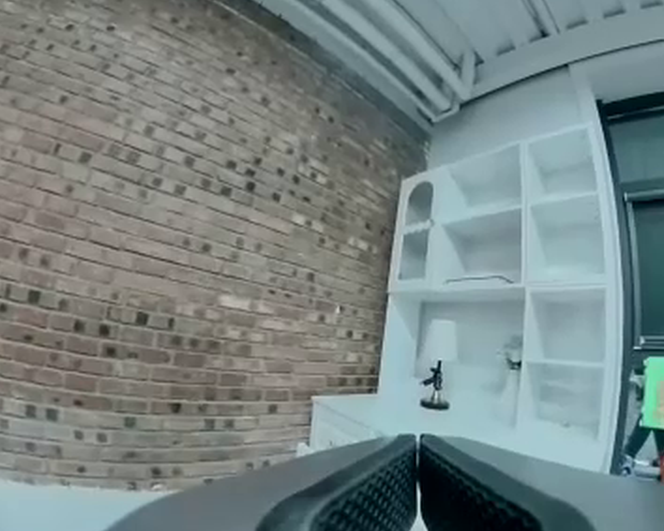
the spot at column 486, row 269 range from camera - 1.21 meters
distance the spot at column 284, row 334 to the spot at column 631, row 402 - 1.70 meters
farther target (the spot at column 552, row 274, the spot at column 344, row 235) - The spot at column 344, row 235
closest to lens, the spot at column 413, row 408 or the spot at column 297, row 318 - The spot at column 413, row 408
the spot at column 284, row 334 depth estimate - 1.21 meters
